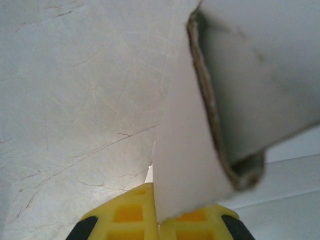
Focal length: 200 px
Can you estimate how far the point at 144,9 is from the marbled tabletop @ 75,100?
=> 6.8 cm.
How far into the scene is the marbled tabletop @ 75,100, counting from the camera?
=> 11.9 cm.
Next: the point at 143,126 or the point at 294,187, which is closer to the camera?
=> The point at 143,126.
Check whether the distance from the camera to the point at 144,9 is below 21 cm. Answer yes or no.
=> Yes.
How far back from the lens is the point at 14,121?
=> 11.5 cm.
What's the camera depth reading for the point at 71,186?
=> 13.0 cm.
Depth reading at the point at 108,13?
=> 11.3 cm.
How far does the point at 167,114 lie from the point of view of this shot?
=> 13.1 cm.
